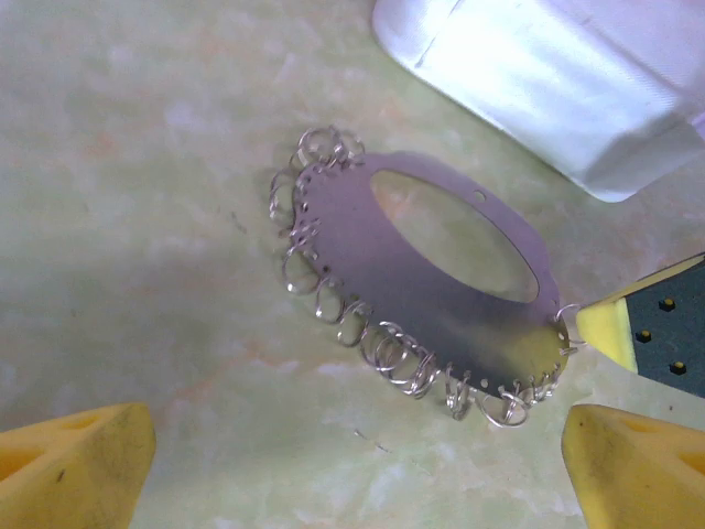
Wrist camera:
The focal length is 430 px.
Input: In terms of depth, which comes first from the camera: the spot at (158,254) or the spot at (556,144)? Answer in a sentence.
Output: Pretty sure it's the spot at (158,254).
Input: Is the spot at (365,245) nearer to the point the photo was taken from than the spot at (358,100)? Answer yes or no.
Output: Yes.
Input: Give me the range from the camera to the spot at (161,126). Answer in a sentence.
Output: I'd say 0.217 m.
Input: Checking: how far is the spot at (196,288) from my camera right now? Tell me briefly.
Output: Looks like 0.192 m.
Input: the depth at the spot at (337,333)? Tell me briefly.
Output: 0.210 m, roughly.
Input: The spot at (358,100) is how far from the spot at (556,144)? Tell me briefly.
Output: roughly 0.148 m
